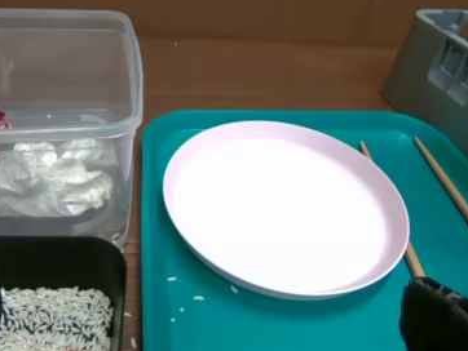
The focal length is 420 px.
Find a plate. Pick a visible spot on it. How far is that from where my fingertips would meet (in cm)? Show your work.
Where the fingertips would meet: at (198, 294), depth: about 9.5 cm
Plate: at (286, 208), depth: about 33.3 cm
Ahead = object depth - fingertip depth = 33.3 - 9.5 = 23.8 cm
Right of the fingertips: about 6.7 cm
Down from the fingertips: about 1.6 cm
Straight-line distance = sqrt(ahead^2 + right^2 + down^2) = sqrt(23.8^2 + 6.7^2 + 1.6^2) = 24.8 cm
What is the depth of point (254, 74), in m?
0.532
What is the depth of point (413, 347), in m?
0.091
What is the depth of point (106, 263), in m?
0.247
